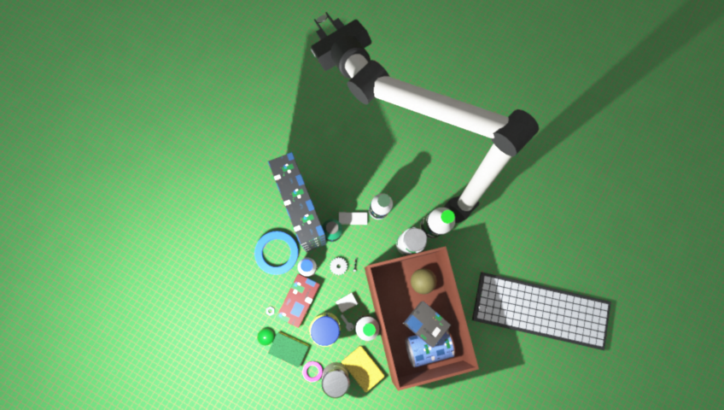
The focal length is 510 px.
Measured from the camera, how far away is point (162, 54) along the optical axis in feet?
4.63

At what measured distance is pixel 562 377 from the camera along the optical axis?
52.40 inches

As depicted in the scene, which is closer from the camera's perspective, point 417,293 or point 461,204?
point 461,204

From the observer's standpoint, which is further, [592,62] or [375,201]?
[592,62]

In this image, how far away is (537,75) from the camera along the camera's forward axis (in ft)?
4.81

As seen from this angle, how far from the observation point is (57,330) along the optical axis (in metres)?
1.28

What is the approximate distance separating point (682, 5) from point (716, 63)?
203 mm

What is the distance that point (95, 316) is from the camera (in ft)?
4.23

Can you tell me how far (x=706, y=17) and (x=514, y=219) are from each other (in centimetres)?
87.7

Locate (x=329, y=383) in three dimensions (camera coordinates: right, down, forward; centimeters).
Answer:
(-7.6, 41.6, 117.9)

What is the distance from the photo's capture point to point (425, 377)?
4.013ft

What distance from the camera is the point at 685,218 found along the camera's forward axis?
142.1 cm

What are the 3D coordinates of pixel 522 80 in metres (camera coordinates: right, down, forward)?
(0.461, -0.358, 1.461)

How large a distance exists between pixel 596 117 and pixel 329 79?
77.3 cm

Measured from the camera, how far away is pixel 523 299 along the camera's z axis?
134.4 cm

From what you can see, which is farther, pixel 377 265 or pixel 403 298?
pixel 403 298

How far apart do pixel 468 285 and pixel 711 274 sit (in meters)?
0.68
